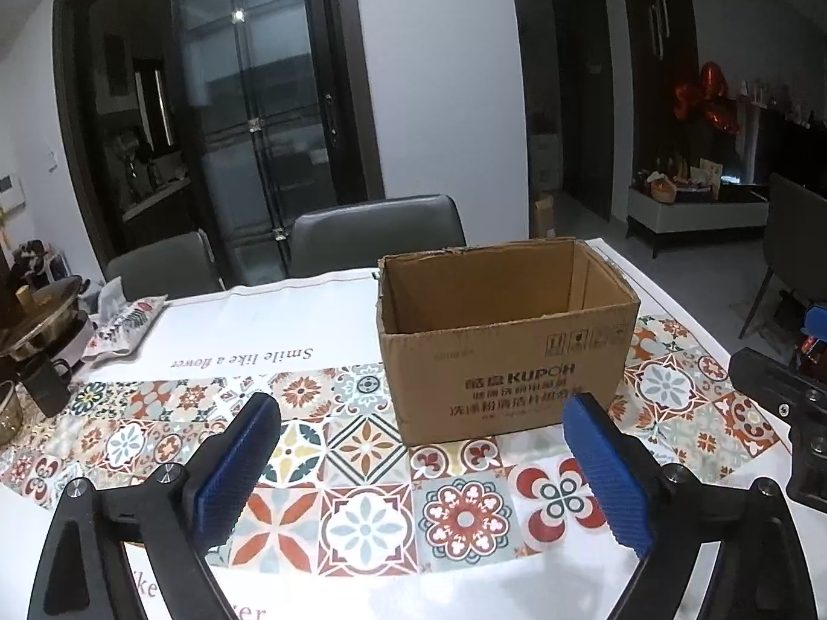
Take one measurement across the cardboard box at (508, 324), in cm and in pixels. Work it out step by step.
True span ≈ 20.4 cm
Opposite edges: (500, 245), (521, 430)
Apparent span = √((521 - 500)² + (430 - 245)²) = 186 px
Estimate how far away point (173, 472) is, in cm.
6.6
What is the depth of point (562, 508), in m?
0.280
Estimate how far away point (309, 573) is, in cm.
24.7
